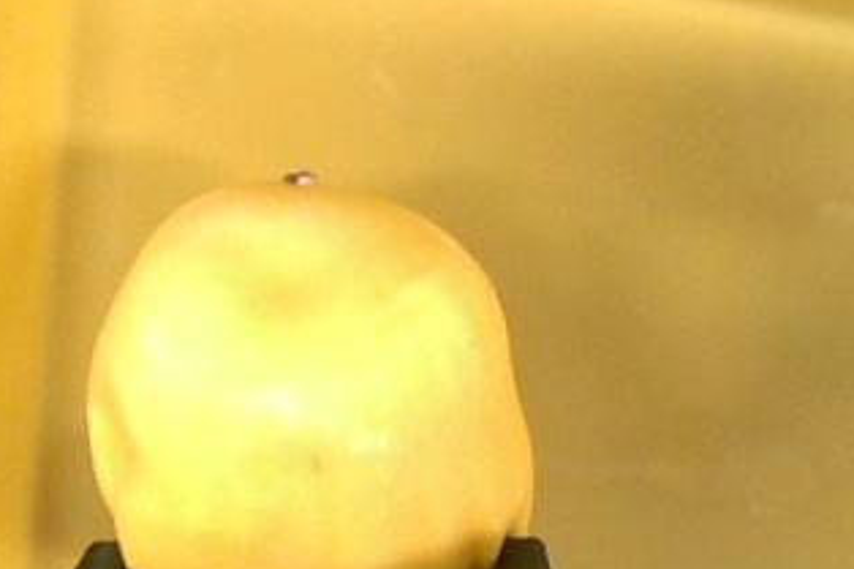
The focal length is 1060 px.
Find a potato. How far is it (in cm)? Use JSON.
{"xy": [308, 447], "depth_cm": 12.4}
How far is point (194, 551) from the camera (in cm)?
13.0
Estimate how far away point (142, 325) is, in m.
0.132
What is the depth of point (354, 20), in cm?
20.2
